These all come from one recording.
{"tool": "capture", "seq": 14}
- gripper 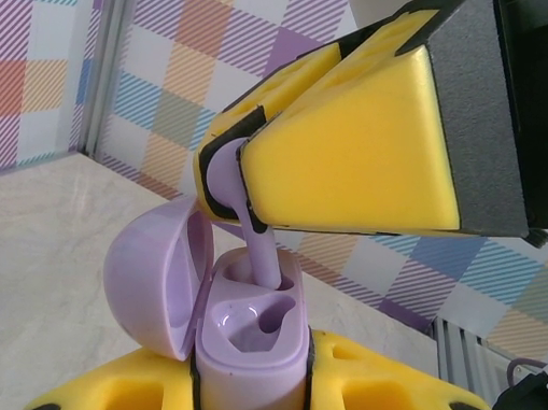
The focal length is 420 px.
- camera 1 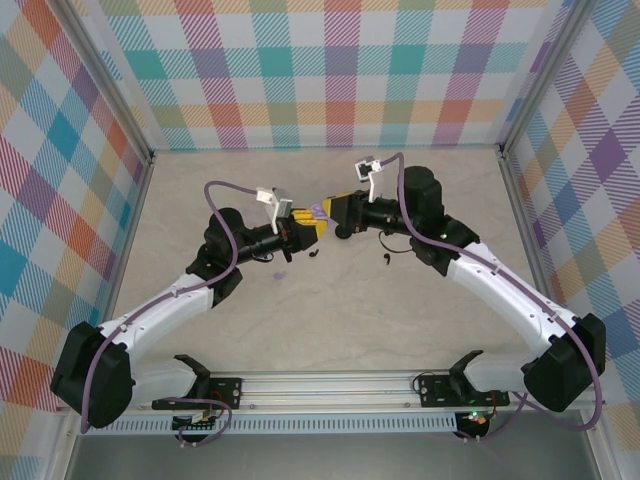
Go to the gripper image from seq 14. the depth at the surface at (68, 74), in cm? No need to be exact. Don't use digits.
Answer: seventy-two centimetres
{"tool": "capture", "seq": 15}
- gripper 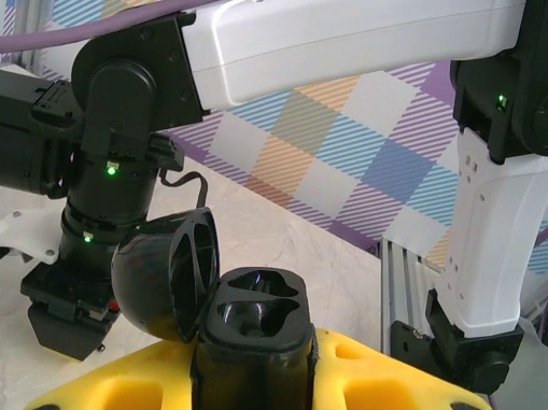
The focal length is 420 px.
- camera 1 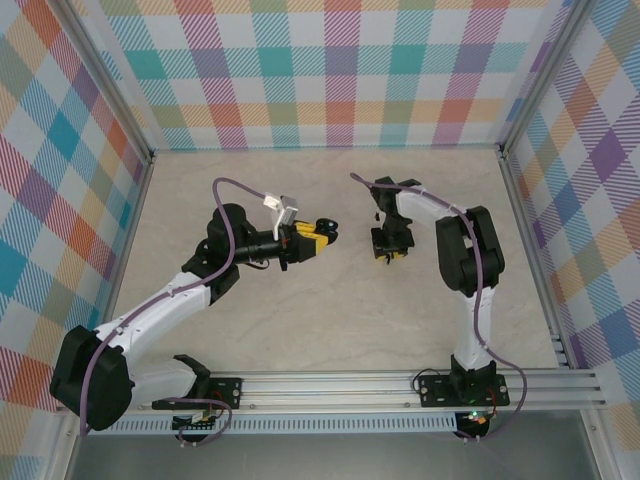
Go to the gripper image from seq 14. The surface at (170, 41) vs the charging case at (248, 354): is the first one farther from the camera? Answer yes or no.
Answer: yes
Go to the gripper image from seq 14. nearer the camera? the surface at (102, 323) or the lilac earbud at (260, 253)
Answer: the lilac earbud at (260, 253)
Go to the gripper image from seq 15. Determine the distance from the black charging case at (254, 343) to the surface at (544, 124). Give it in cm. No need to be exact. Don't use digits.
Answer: twenty-five centimetres
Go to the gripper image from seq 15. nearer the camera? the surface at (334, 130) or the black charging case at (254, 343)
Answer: the black charging case at (254, 343)
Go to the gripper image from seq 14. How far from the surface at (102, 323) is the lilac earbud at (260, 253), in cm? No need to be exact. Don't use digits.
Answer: forty-four centimetres
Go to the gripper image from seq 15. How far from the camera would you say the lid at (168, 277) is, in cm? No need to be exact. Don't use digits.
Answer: seven centimetres
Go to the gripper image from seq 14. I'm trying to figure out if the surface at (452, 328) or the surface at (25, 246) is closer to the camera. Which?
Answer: the surface at (25, 246)
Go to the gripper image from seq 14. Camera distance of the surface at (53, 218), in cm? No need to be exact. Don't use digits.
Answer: fifty-eight centimetres
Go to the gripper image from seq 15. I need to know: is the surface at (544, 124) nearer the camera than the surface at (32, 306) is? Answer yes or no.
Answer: yes
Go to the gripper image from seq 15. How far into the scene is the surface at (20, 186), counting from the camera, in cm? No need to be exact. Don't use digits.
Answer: twenty-five centimetres
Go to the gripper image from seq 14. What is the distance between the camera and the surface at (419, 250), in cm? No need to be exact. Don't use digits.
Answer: seventy-two centimetres
